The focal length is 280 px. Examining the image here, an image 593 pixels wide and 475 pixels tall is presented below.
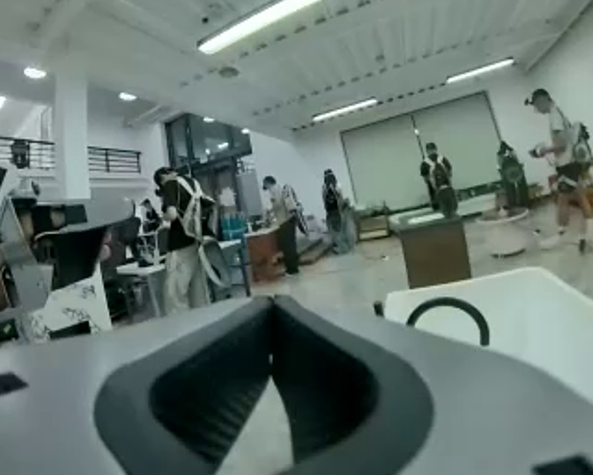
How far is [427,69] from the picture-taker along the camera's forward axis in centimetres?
394.9

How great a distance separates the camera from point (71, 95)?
5.782 feet

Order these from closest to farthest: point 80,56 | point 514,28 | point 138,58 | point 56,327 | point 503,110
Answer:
point 56,327 < point 80,56 < point 138,58 < point 514,28 < point 503,110

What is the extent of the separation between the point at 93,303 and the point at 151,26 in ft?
7.616

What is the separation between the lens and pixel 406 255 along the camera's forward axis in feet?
6.873

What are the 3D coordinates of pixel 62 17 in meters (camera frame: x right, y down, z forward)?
(-1.696, -1.460, 1.184)

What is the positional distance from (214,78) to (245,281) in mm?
2755

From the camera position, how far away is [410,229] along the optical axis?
2043mm

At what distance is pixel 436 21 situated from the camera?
8.443 feet

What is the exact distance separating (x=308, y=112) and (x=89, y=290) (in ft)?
13.994

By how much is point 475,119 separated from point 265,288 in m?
4.756

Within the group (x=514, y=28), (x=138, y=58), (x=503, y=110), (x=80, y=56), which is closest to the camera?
(x=80, y=56)

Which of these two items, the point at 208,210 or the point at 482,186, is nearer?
the point at 208,210

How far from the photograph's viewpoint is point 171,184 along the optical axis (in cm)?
225.3

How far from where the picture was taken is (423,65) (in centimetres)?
378.3

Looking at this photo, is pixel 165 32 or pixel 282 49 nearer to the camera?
pixel 165 32

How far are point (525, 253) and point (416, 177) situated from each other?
263.1cm

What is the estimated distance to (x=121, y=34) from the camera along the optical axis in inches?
70.44

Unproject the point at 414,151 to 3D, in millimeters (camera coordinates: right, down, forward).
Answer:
(2256, -1536, 4939)

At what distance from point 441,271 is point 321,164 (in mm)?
3696

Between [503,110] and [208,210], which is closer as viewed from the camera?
[208,210]

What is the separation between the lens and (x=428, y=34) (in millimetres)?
2871

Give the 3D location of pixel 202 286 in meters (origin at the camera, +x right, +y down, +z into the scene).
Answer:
(-0.829, 0.464, 2.499)
